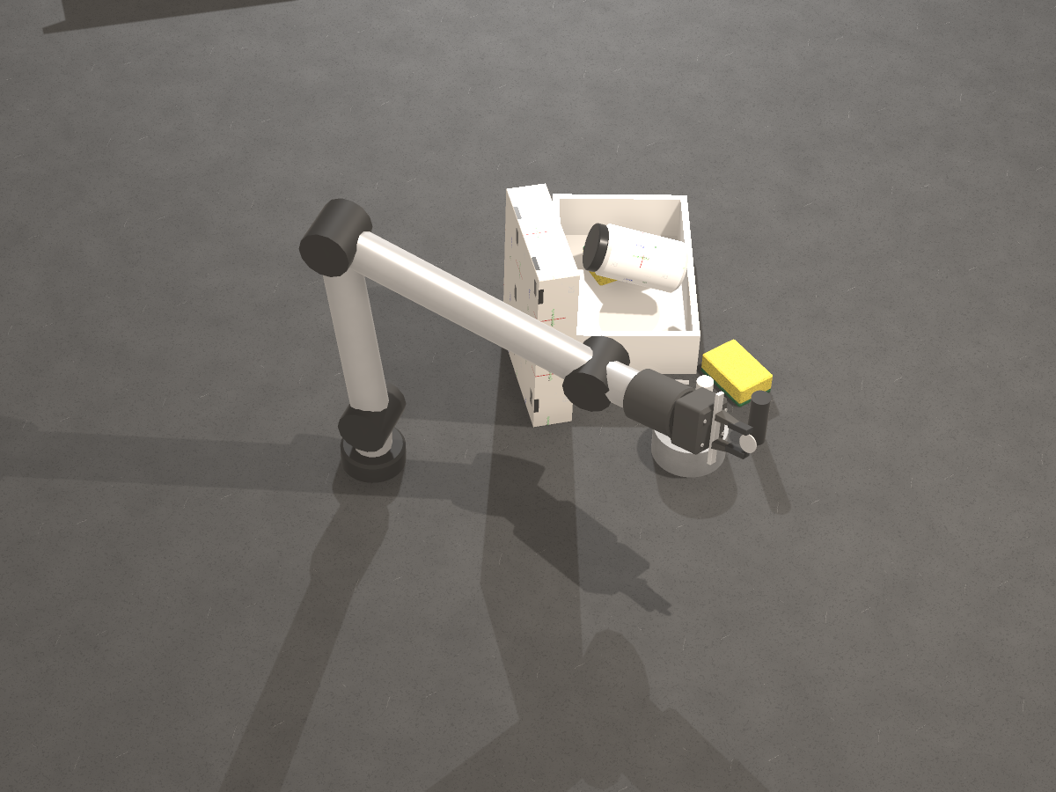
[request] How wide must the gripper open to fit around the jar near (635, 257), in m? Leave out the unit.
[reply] 0.07
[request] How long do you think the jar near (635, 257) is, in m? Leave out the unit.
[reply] 0.15
